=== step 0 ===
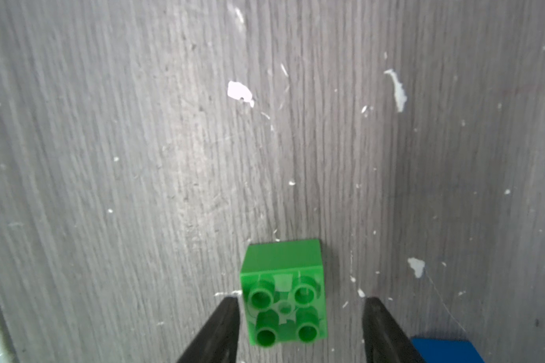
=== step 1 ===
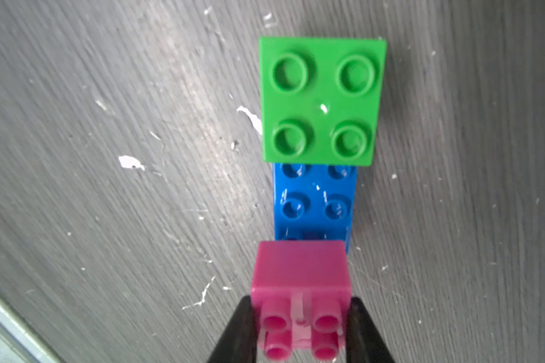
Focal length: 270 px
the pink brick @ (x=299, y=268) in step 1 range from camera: 3.4 inches
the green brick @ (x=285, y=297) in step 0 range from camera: 3.9 inches
